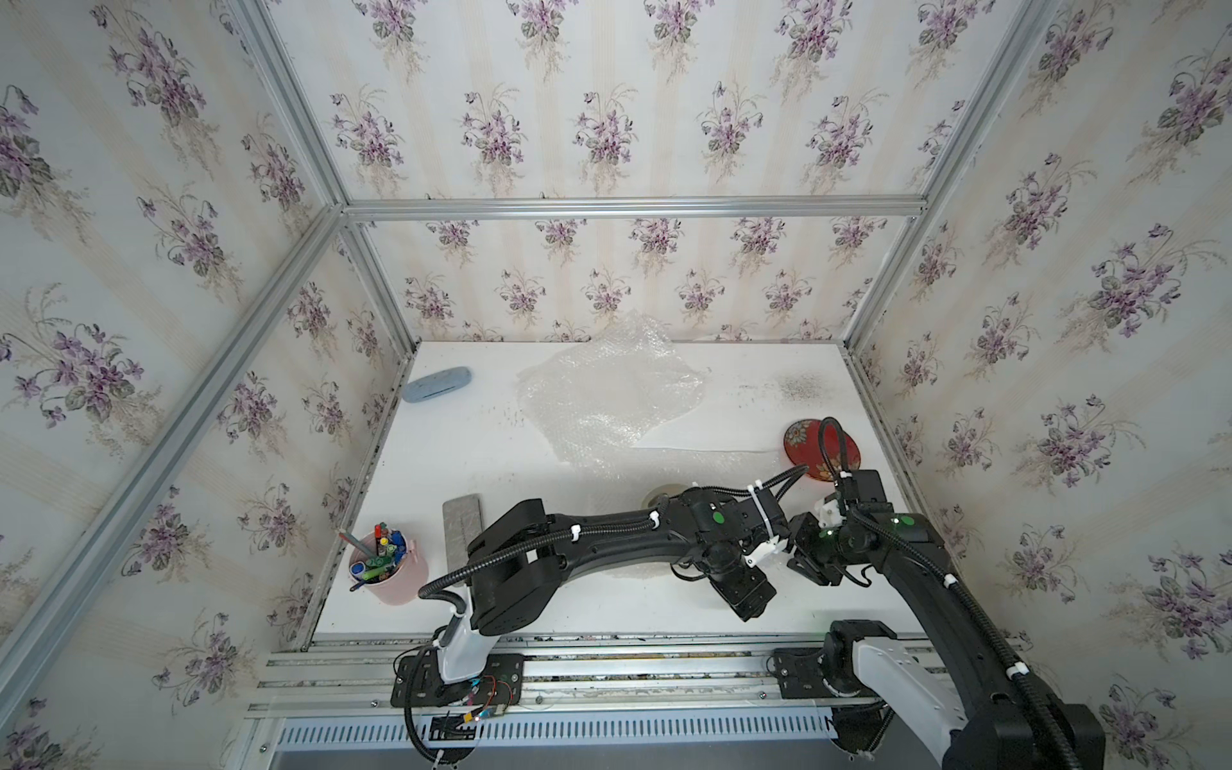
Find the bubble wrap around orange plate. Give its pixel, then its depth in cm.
(629, 372), 114.5 cm
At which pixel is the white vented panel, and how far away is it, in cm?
(774, 727), 71.0 cm
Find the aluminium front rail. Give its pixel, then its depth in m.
(568, 673), 0.760 m
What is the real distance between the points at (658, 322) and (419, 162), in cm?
63.1
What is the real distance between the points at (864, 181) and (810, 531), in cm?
71.1
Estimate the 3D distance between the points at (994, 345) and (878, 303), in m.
0.341
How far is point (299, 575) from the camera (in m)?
0.837
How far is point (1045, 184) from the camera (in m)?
0.742
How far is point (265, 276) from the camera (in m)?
0.775
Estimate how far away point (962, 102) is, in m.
0.841
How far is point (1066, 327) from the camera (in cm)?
71.1
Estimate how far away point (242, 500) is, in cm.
72.8
